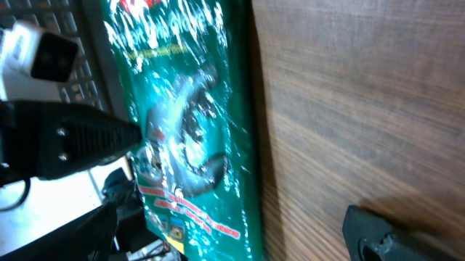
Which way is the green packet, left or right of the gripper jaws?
Left.
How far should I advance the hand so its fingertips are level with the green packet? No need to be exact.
0.07 m.
